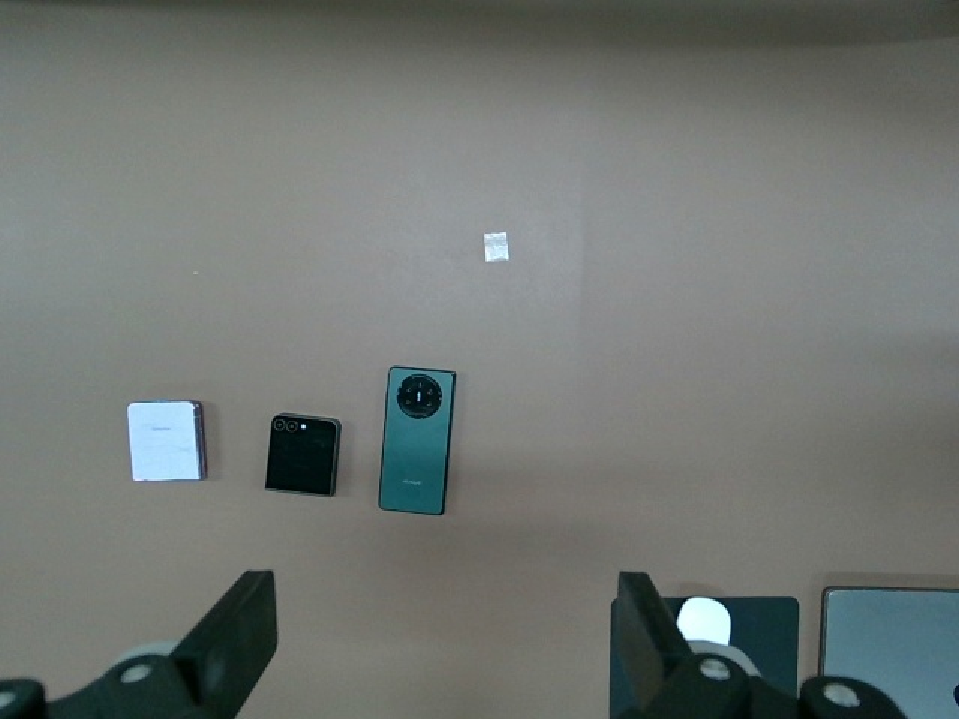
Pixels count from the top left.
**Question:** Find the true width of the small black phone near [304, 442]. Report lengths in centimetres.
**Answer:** About 7.4 centimeters

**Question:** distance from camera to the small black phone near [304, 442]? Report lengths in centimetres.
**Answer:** About 61.7 centimeters

